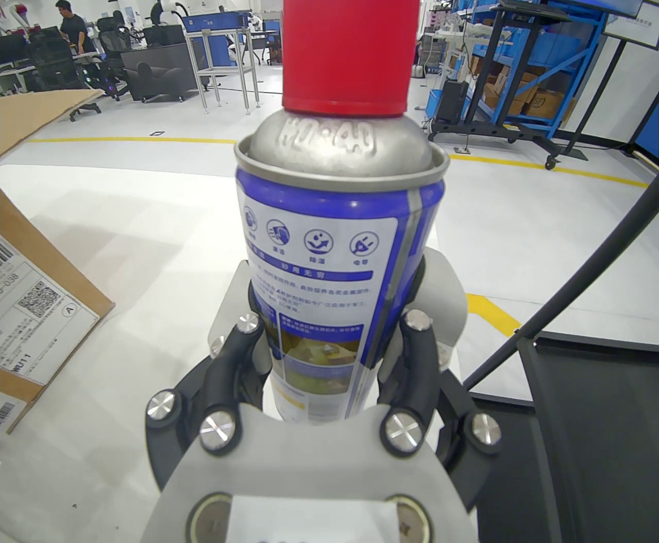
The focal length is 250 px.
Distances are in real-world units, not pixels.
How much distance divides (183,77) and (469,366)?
4401mm

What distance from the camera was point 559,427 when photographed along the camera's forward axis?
0.325 m

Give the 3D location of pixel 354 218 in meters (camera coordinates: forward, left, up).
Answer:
(0.056, -0.008, 0.010)

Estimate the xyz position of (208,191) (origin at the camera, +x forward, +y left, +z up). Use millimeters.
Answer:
(414, 189, 119)

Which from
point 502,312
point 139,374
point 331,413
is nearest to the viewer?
point 331,413

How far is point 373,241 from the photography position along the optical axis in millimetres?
60

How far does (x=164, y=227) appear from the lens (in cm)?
35.2

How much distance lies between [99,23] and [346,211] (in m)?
5.458

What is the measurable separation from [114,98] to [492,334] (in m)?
5.517

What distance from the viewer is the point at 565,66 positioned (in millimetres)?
1696

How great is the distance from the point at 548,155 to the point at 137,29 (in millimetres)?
5296

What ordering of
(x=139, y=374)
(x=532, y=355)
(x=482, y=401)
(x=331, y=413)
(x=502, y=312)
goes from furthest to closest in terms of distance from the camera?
(x=502, y=312) → (x=482, y=401) → (x=532, y=355) → (x=139, y=374) → (x=331, y=413)

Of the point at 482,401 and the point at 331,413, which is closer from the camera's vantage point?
the point at 331,413

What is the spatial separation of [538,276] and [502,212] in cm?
49.4

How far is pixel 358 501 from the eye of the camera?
0.150 ft

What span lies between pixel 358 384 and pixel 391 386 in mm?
26

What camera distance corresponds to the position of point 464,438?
2.45 inches

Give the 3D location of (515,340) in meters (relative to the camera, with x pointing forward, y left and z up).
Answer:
(0.430, -0.360, -0.144)

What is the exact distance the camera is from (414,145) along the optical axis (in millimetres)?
62

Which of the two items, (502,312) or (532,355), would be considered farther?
(502,312)

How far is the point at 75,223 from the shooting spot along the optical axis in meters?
0.367

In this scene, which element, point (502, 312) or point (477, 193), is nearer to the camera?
point (502, 312)

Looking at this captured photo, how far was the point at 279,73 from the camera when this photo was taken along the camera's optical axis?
396.8cm
